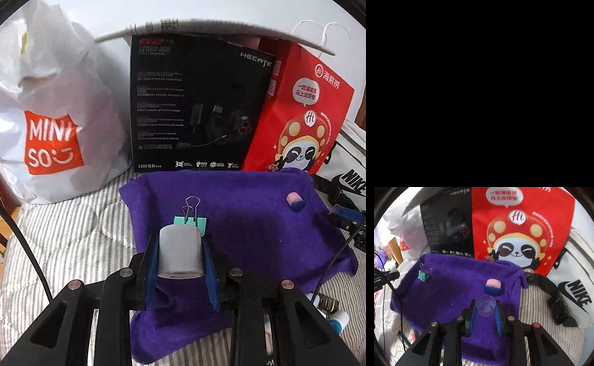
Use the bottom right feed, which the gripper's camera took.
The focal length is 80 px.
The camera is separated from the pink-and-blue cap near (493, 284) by 18.4 centimetres.
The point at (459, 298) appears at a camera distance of 18.1 centimetres.
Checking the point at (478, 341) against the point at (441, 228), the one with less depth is the point at (478, 341).
